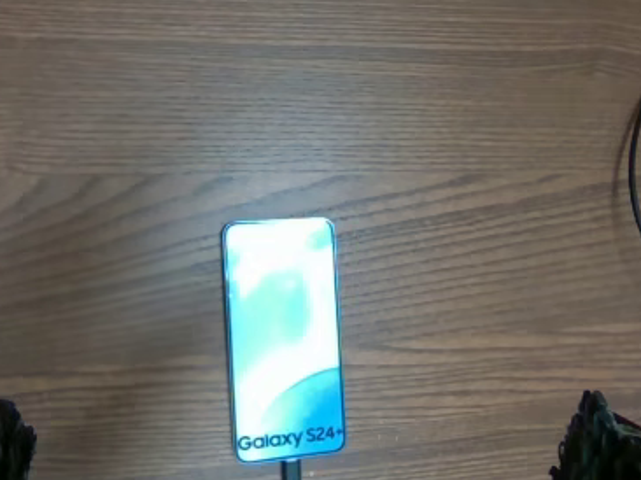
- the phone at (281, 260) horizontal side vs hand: left
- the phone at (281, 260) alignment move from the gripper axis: left: 0.016 m / down: 0.111 m
